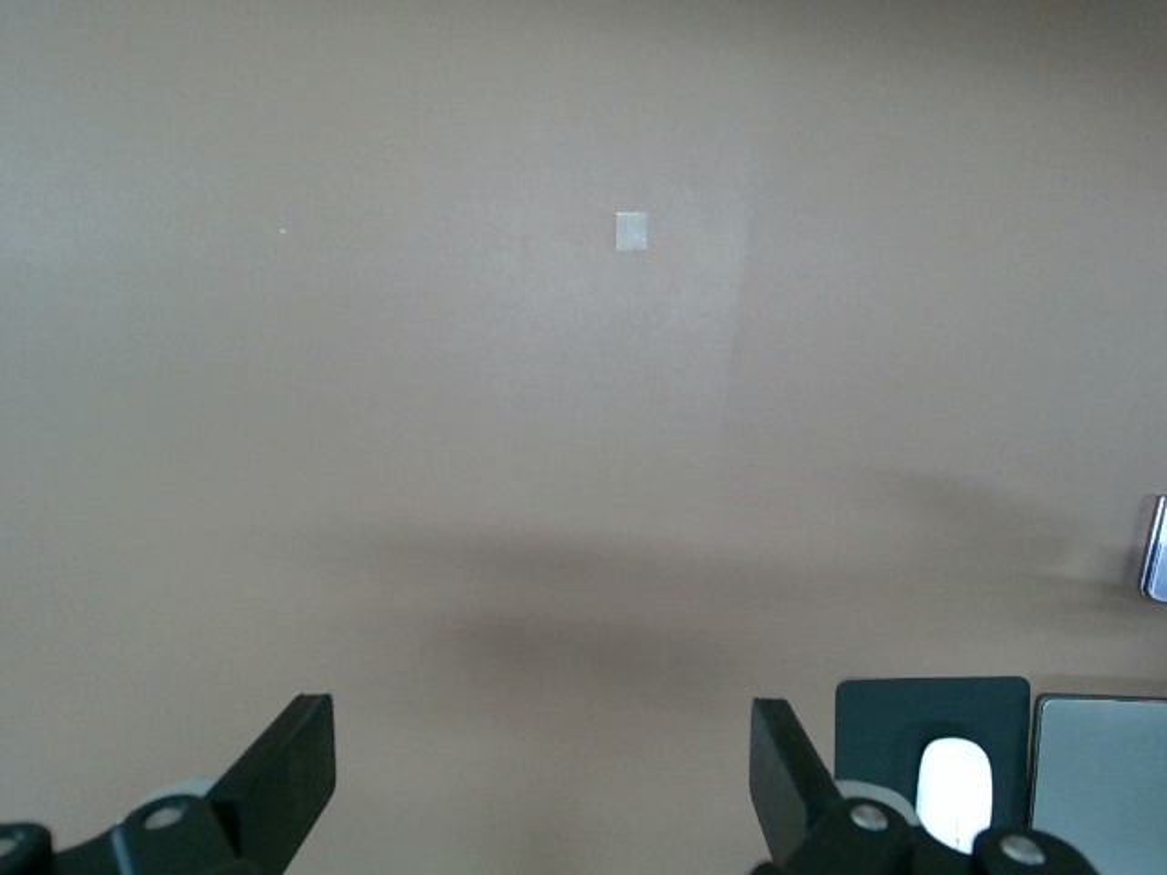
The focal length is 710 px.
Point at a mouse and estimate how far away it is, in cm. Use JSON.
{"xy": [954, 788], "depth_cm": 57.6}
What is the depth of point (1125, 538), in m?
0.572
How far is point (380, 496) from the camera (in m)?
0.581
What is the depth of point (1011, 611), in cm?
57.9
